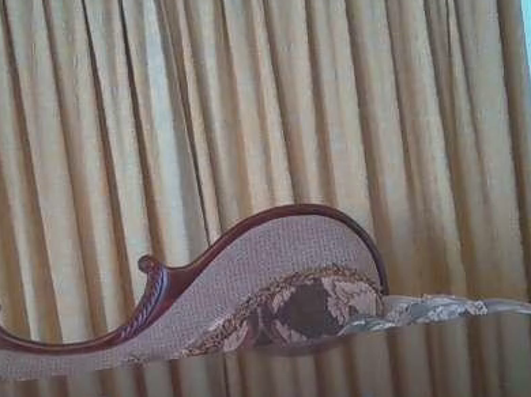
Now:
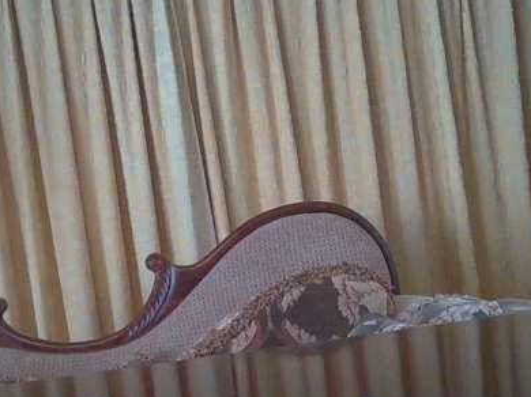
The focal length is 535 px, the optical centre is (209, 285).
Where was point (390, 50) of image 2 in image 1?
[378, 54]
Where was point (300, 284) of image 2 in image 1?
[290, 285]
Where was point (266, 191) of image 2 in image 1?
[257, 193]
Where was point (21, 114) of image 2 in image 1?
[13, 117]
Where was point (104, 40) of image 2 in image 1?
[95, 43]
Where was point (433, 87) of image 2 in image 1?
[421, 91]
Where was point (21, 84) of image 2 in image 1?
[13, 87]
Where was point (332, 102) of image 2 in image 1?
[322, 105]
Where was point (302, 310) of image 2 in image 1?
[293, 311]
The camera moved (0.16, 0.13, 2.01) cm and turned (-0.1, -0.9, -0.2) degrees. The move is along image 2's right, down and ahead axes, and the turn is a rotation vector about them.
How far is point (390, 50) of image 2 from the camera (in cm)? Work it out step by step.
In image 1: (378, 54)
Lens distortion: small
Without the rotation = (378, 54) rotated by (0.1, 0.9, 0.2) degrees = (388, 52)
Parallax in x = 388 − 390 = -2 px, too small to triangulate
Depth ≈ 232.1 cm
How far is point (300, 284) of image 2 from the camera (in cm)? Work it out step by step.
In image 1: (290, 285)
Lens distortion: small
Without the rotation = (290, 285) rotated by (0.1, 0.9, 0.2) degrees = (299, 284)
Parallax in x = 299 − 300 = -1 px, too small to triangulate
Depth ≈ 154.4 cm
